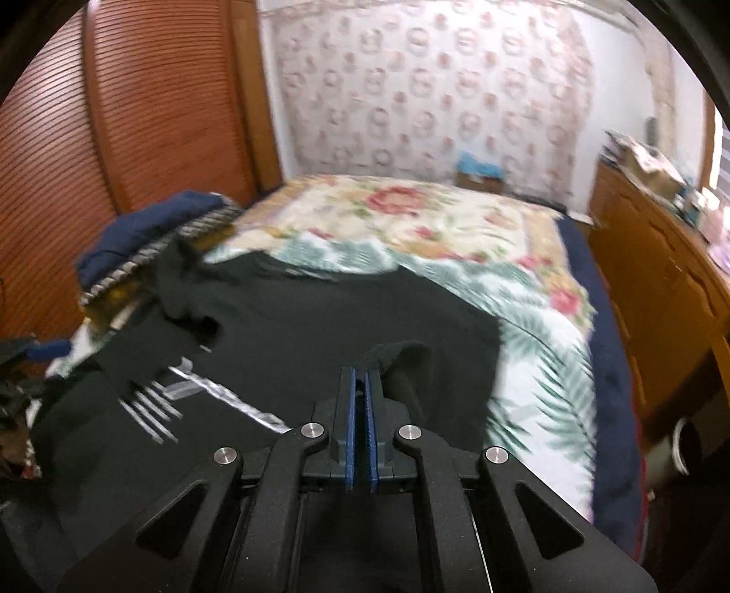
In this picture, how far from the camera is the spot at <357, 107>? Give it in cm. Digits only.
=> 165.4
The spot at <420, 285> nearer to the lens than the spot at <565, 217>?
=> Yep.
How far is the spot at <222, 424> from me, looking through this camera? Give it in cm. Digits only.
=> 19.5
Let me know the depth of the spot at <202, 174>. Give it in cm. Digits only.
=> 97.2
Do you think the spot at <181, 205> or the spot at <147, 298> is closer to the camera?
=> spot at <147, 298>
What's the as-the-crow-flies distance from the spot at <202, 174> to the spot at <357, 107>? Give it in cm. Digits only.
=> 126.6
